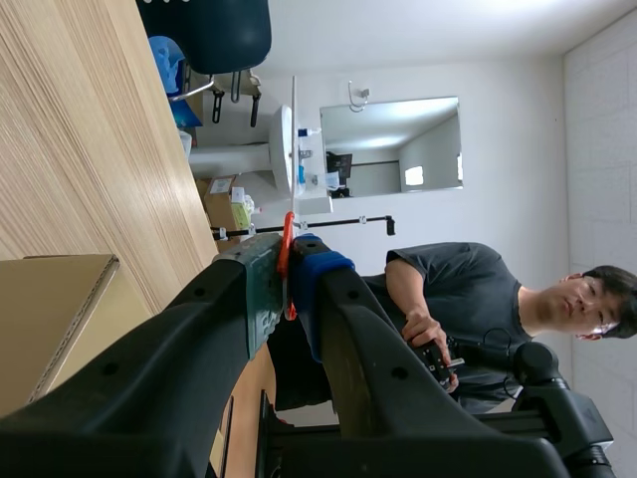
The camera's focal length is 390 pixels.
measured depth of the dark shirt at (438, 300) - 100 cm
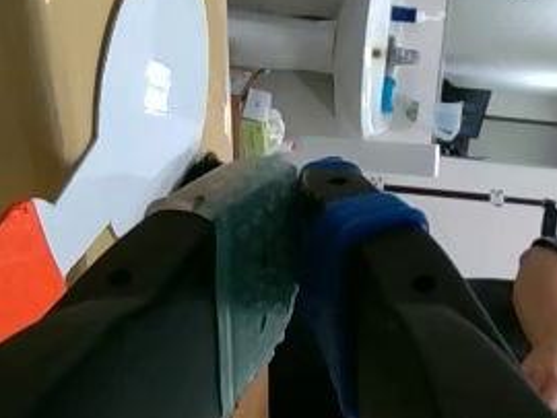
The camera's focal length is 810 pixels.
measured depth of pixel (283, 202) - 11 cm
